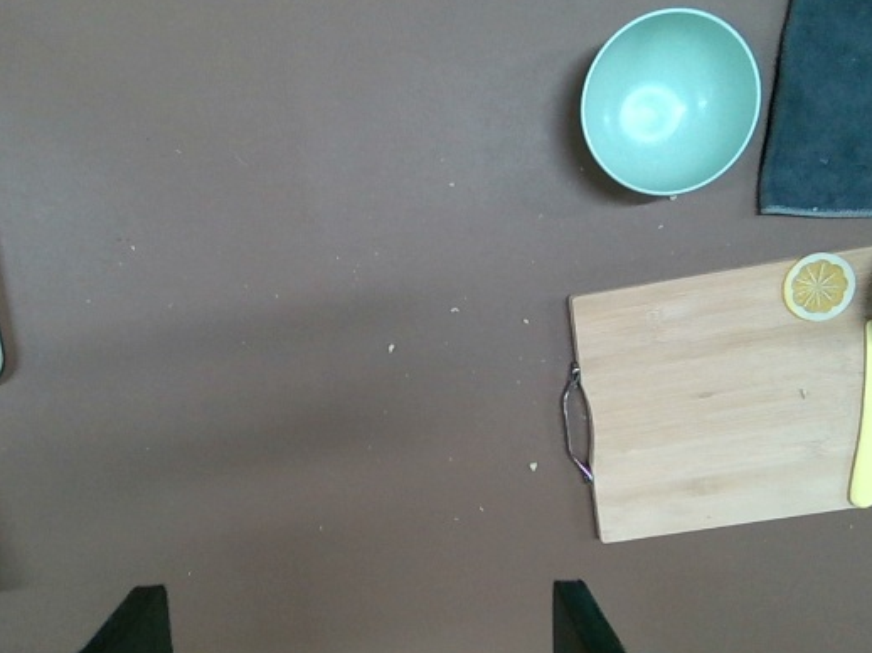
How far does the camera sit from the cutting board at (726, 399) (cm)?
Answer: Around 57.6 cm
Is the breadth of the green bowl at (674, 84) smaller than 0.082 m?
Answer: No
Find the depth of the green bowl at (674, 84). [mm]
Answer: Around 520 mm
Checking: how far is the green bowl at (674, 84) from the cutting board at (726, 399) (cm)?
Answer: Around 27.2 cm
